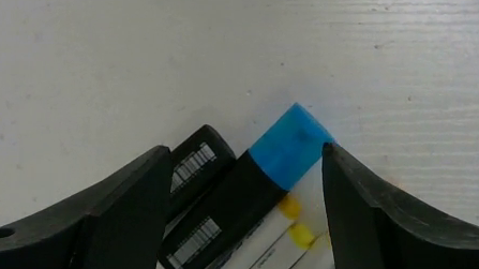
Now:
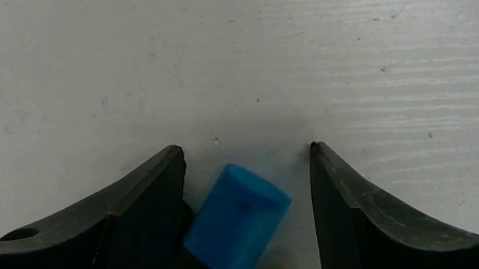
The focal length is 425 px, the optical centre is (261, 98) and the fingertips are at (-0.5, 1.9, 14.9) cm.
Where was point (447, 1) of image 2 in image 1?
out of view
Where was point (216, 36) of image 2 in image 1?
[256, 17]
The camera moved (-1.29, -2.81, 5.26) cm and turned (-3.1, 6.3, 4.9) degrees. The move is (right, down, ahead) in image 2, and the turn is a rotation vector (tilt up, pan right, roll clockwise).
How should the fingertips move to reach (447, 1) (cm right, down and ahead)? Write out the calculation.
In image 1: out of view, so can't triangulate
Depth ≈ 14.1 cm
Right of the camera = (x − centre x) × depth ÷ focal length = (447 − 261) × 14.1 ÷ 425 = 6.2 cm
Down from the camera = (y − centre y) × depth ÷ focal length = (1 − 98) × 14.1 ÷ 425 = -3.2 cm
From the fingertips = (right, down, depth) − fingertips = (6.2, -3.2, 14.1) − (-0.5, 1.9, 14.9) = (6.7, -5.1, -0.8) cm
Between the fingers? no
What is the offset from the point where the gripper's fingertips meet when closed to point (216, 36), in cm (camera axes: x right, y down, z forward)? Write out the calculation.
In image 1: (256, 17)
Lens distortion: small
Without the rotation = (256, 17) rotated by (3.1, -6.3, -4.9) degrees = (201, -5)
Parallax in y = -5 − 36 = -41 px
Pixels from centre = -5 − 98 = -103 px
Depth = (focal length × move down − pixels from centre × move ahead) ÷ parallax = (425 × (-2.81) − (-103) × 5.26) ÷ (-41) = (-1194.25 − (-541.78)) ÷ (-41) = -652.47 ÷ (-41) = 15.9 cm
Right of the camera = (x − centre x) × depth ÷ focal length = (216 − 261) × 15.9 ÷ 425 = -1.7 cm
Down from the camera = (y − centre y) × depth ÷ focal length = (36 − 98) × 15.9 ÷ 425 = -2.3 cm
From the fingertips = (right, down, depth) − fingertips = (-1.7, -2.3, 15.9) − (-0.5, 1.9, 14.9) = (-1.2, -4.2, 1.0) cm
Between the fingers? no
